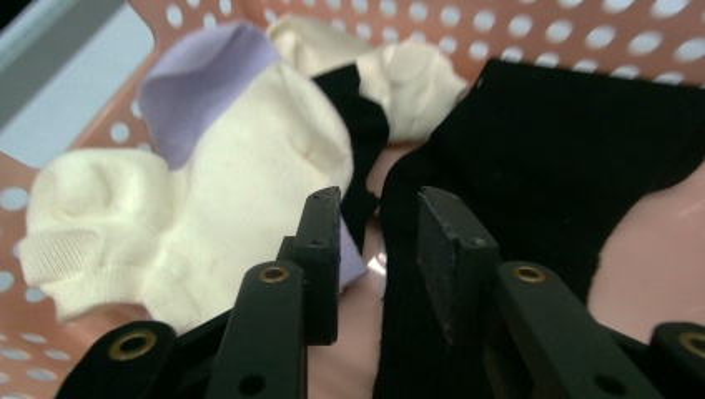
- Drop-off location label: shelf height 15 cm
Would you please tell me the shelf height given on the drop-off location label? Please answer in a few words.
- 15 cm
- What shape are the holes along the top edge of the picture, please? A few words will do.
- Round to oval
- depth of the point at column 461, row 92
- About 15.8 cm
- Depth reading at the cream sock at column 192, row 206?
- About 15.2 cm
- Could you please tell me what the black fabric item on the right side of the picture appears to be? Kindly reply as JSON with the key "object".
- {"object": "sock"}
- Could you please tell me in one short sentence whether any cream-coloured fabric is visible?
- Yes, cream-coloured fabric is visible.
